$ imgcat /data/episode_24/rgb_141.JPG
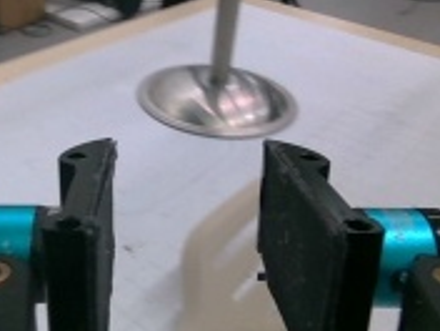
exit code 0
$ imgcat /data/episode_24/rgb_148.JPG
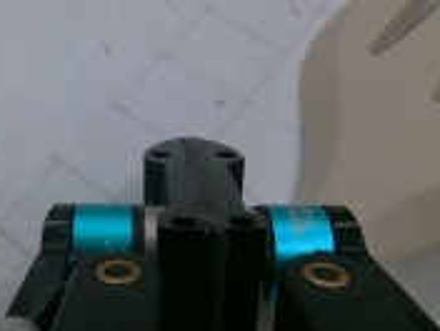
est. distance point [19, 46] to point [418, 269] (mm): 100
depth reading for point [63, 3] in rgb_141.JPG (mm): 2500
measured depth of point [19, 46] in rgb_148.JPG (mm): 127
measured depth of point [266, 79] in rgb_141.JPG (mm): 552
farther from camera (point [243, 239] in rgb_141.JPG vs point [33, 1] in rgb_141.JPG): point [33, 1] in rgb_141.JPG
